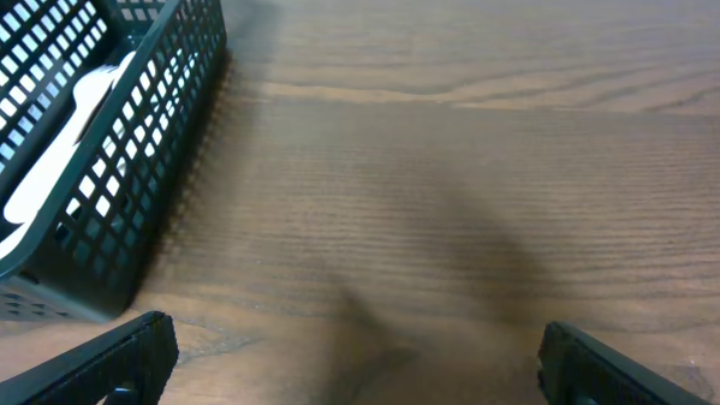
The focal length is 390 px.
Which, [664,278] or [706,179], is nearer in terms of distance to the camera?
[664,278]

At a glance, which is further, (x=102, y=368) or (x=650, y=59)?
(x=650, y=59)

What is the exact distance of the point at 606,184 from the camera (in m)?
0.25

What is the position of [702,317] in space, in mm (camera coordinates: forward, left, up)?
(201, -177, -60)

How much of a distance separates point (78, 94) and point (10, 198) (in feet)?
0.33

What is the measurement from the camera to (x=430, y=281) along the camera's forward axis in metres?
0.21

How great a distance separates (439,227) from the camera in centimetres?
23.5

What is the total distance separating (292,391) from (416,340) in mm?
65

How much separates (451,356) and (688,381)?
0.11m

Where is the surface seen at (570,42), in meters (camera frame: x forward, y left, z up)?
(0.343, -0.185, 0.140)

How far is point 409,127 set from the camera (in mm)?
285

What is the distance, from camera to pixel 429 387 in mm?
184

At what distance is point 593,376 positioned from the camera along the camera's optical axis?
0.248 ft

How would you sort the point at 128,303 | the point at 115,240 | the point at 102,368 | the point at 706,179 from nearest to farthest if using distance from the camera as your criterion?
the point at 102,368
the point at 115,240
the point at 128,303
the point at 706,179

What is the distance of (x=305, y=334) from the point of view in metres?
0.20

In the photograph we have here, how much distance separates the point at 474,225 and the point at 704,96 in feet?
0.74

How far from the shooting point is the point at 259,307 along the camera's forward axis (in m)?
0.21

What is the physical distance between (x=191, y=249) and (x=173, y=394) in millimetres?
80

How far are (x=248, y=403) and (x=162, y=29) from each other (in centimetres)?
20.3

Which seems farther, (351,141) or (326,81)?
(326,81)

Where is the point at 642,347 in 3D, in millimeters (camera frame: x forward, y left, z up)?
(193, -140, -72)

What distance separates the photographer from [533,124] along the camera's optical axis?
0.28m

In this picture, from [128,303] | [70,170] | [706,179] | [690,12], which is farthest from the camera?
[690,12]
